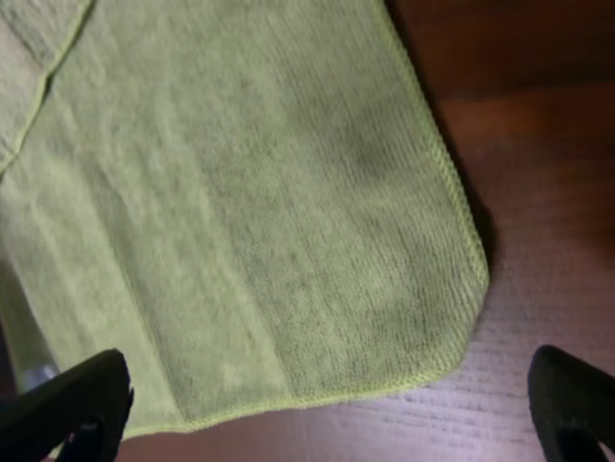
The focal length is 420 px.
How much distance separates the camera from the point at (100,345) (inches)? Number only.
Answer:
9.6
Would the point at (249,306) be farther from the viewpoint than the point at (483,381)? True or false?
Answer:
true
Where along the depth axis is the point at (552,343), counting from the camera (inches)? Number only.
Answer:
4.9
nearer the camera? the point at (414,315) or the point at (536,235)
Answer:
point at (536,235)
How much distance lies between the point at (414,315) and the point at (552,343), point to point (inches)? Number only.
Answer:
1.7
